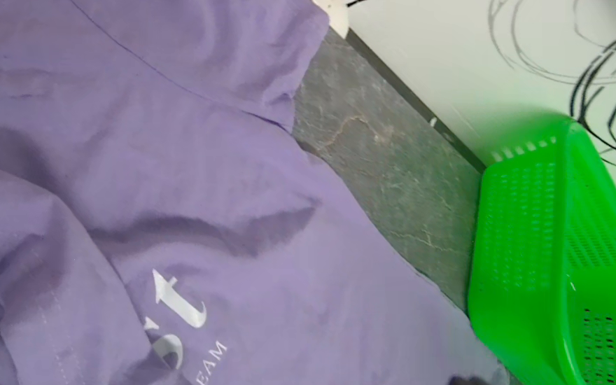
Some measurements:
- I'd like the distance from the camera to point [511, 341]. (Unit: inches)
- Roughly 19.9 inches
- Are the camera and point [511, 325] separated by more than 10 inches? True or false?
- True
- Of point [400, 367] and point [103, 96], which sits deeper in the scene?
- Point [400, 367]
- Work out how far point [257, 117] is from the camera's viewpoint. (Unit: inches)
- Roughly 12.5 inches
